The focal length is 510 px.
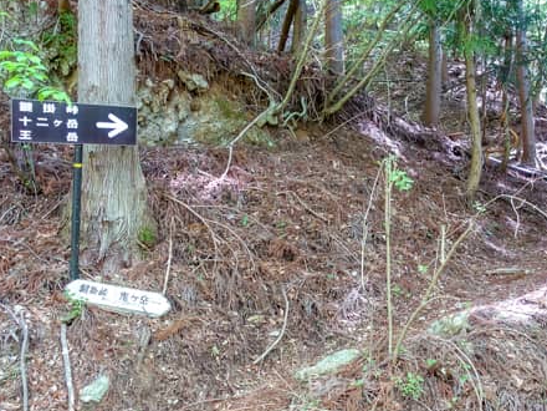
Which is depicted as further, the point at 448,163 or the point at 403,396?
the point at 448,163

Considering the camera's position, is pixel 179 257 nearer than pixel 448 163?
Yes

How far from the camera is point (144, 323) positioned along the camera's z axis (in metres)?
4.04

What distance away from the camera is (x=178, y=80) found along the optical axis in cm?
664

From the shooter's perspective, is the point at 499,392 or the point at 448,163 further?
the point at 448,163

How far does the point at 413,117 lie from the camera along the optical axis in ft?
40.8

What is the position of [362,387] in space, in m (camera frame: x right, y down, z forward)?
(0.57, 1.18, 3.24)

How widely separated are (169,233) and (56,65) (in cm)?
289

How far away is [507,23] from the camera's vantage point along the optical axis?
8.00m

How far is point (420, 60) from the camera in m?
16.2

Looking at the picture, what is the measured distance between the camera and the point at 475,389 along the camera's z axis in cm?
325

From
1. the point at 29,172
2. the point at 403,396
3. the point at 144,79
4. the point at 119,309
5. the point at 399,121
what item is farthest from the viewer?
the point at 399,121

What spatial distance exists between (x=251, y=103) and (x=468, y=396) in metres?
5.12

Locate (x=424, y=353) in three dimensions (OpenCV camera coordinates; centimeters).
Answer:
(105, 102, 350)

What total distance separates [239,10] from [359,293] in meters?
5.10

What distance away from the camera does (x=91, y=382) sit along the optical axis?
11.8 ft

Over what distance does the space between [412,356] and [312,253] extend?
201 cm

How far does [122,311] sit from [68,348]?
0.49 metres

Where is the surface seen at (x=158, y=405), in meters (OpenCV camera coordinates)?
(-0.85, 1.47, 3.66)

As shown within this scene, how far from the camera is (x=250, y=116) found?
7.23m

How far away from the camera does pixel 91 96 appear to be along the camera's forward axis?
4.38 metres

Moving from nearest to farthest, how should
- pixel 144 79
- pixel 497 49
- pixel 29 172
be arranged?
1. pixel 29 172
2. pixel 144 79
3. pixel 497 49

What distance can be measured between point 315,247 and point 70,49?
3821 millimetres
